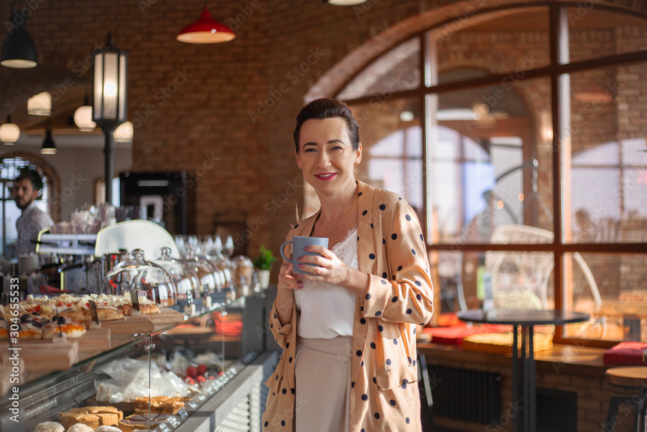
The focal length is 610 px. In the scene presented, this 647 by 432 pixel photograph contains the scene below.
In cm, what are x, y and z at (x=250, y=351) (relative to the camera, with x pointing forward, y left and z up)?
(374, 45, -83)

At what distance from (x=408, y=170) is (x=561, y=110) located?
1.56 metres

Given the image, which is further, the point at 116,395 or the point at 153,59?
the point at 153,59

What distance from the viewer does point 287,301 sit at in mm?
1739

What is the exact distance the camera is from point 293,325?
1737 mm

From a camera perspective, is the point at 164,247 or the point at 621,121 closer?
the point at 164,247

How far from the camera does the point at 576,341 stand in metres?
4.89

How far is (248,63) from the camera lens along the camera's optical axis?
682cm

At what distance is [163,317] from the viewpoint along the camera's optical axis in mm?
2064

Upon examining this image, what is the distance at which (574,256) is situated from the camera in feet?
16.4

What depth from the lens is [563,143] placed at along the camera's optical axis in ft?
16.6

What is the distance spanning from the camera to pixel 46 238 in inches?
124

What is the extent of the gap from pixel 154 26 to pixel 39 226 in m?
3.22

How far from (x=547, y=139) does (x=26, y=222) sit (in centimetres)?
448

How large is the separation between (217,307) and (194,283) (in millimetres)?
157

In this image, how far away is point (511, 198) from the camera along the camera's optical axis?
18.9ft

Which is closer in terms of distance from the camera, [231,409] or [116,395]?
[116,395]

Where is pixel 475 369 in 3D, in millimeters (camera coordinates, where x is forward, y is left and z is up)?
(4863, -1215, -1223)

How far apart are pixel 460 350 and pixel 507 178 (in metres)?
1.85

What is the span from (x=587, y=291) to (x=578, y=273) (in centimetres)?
16

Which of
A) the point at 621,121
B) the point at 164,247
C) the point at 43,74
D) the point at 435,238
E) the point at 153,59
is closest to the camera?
the point at 164,247

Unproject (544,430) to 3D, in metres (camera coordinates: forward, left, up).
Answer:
(4.48, -1.62, -1.57)

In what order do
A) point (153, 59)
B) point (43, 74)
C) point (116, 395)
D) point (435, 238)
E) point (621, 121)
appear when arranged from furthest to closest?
point (43, 74), point (153, 59), point (435, 238), point (621, 121), point (116, 395)
